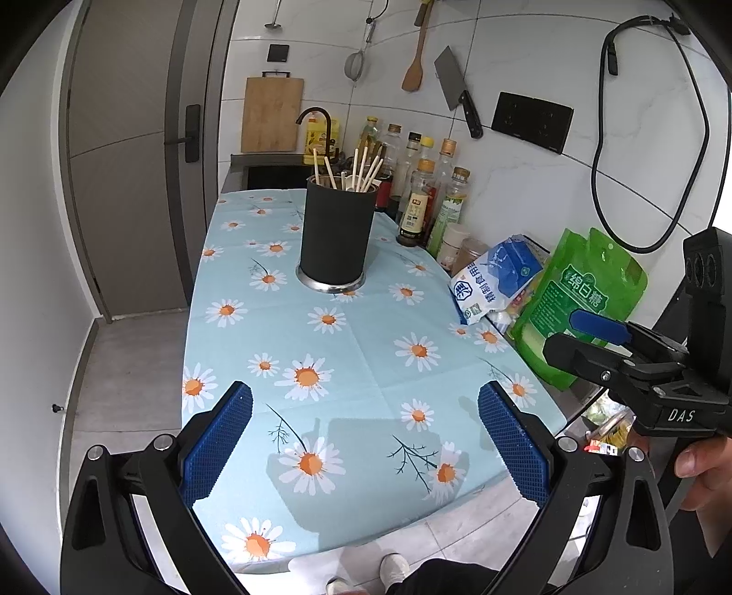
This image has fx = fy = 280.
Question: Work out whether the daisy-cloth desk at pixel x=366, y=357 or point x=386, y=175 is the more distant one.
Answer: point x=386, y=175

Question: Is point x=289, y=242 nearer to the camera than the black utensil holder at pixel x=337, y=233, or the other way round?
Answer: black utensil holder at pixel x=337, y=233

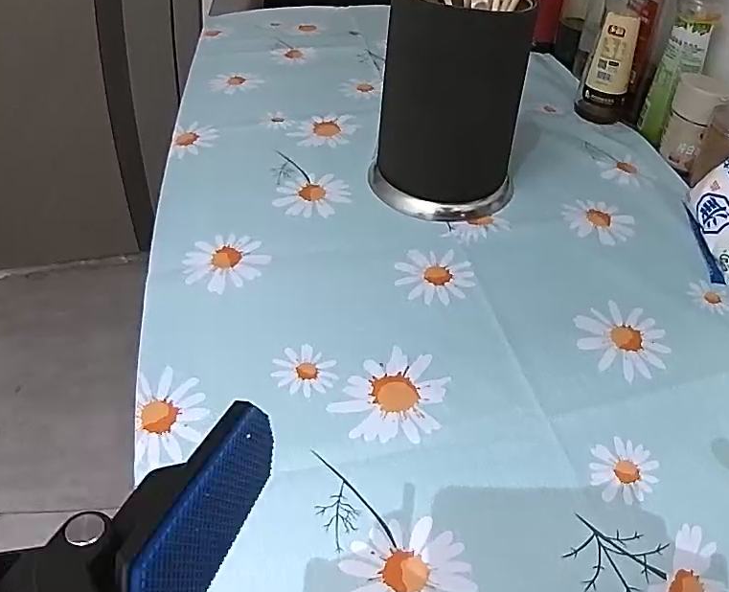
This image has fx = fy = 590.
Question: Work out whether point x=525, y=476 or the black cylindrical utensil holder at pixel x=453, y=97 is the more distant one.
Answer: black cylindrical utensil holder at pixel x=453, y=97

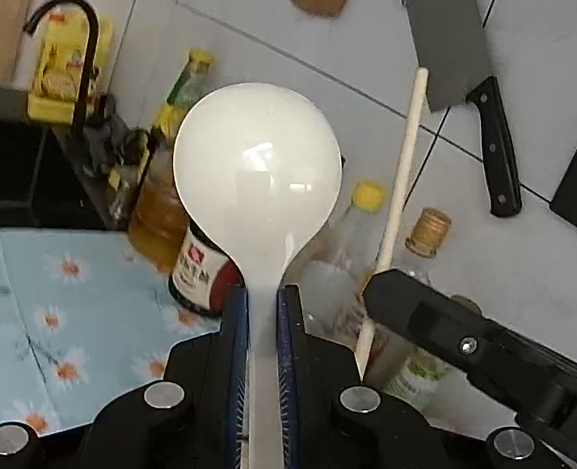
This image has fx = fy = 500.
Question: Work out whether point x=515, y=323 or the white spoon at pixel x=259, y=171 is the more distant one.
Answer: point x=515, y=323

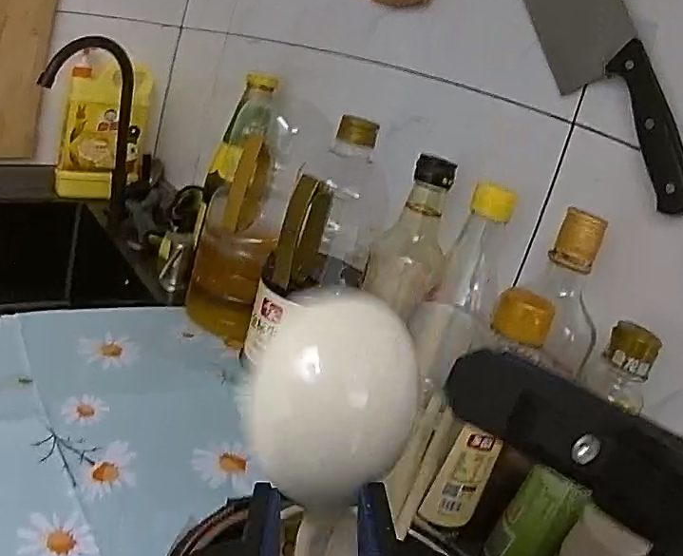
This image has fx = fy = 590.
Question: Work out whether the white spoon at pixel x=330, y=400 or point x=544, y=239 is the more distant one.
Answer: point x=544, y=239

